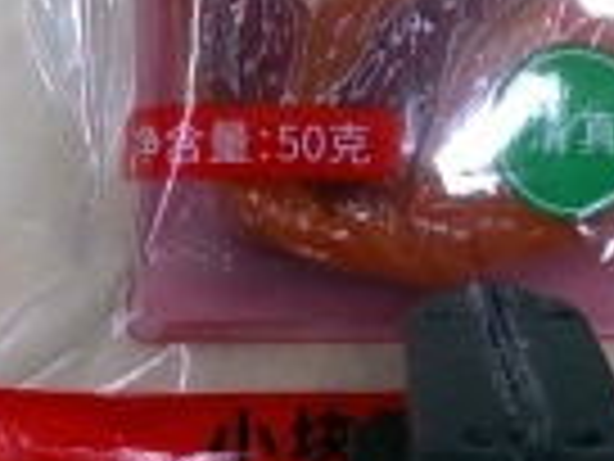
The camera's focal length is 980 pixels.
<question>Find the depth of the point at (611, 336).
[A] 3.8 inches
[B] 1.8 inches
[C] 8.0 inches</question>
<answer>A</answer>
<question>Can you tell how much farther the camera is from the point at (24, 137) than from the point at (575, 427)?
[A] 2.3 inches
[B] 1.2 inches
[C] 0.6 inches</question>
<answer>A</answer>
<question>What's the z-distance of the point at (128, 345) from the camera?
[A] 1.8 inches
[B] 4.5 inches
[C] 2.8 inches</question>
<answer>B</answer>
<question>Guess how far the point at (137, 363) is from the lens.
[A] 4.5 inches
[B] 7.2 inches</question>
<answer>A</answer>
